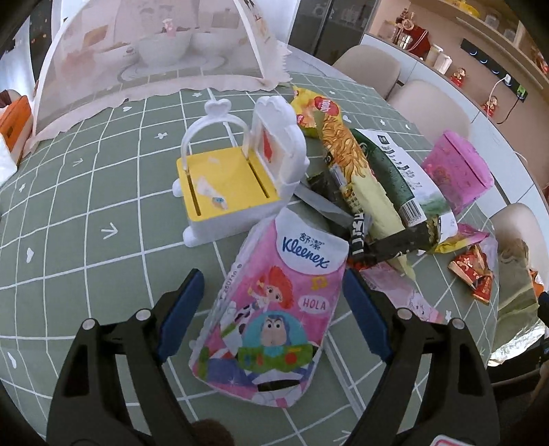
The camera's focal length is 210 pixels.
Question: For this image, is the camera closer to the Kleenex pack @ <271, 310> or not, when compared with the spot at pixel <331, 133>?
Answer: Yes.

Question: How far is the spot at pixel <157, 124> from where the picture was taken?
Answer: 187 millimeters.

Question: Can you tell how far the spot at pixel <161, 157> is from the camera?
Answer: 163 millimeters.

Question: Which has the larger depth value, the spot at pixel <387, 329> or the spot at pixel <204, 79>?
Answer: The spot at pixel <204, 79>.

Question: quick q: the spot at pixel <397, 203> farther from cam than the spot at pixel <112, 208>?
Answer: Yes.

